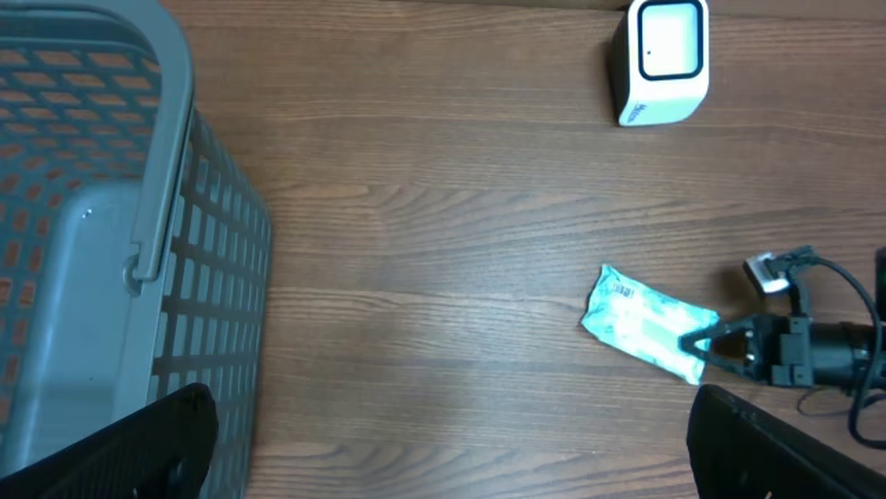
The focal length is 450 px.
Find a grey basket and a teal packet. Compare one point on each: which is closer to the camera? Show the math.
Grey basket: pixel (136, 222), depth ~ 22.2 cm
Teal packet: pixel (634, 319), depth ~ 49.2 cm
Compare the depths: 22.2 < 49.2
Answer: grey basket
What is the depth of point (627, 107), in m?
0.506
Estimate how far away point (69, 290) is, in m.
0.479
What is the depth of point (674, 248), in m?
0.516
